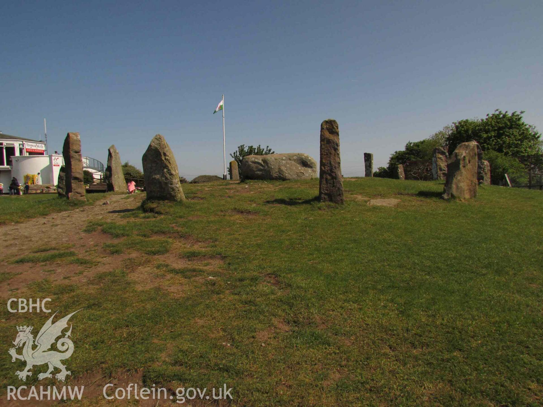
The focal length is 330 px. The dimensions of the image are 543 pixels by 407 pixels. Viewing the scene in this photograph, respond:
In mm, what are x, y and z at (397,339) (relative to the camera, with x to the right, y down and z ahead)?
(1713, 1855, 4434)

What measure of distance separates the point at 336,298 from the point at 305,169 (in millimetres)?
14299

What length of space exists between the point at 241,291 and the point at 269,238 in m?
3.21

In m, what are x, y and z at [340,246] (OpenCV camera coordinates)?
(1.75, 1.07, 8.23)

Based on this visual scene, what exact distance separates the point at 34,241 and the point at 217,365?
785cm

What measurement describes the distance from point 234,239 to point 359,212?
4921 mm

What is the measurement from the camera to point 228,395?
3520 mm

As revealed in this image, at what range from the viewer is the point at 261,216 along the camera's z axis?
11.4 metres

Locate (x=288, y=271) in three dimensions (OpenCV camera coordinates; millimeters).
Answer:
(359, 1405, 6734)

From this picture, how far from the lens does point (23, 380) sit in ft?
12.0

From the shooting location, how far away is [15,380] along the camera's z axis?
3.63 m

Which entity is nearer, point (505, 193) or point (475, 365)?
point (475, 365)

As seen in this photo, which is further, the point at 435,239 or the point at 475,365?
the point at 435,239

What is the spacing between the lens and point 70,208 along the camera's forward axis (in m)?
13.2

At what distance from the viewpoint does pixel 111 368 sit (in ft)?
12.6

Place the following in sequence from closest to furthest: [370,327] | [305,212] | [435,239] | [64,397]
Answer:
[64,397], [370,327], [435,239], [305,212]

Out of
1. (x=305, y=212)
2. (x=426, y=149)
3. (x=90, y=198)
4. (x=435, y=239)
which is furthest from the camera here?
(x=426, y=149)

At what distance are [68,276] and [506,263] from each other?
9165 millimetres

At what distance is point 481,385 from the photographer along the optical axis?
3580 millimetres

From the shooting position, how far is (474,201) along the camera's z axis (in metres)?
13.6

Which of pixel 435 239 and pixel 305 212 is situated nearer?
pixel 435 239

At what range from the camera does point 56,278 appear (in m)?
6.56

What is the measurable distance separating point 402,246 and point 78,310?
277 inches
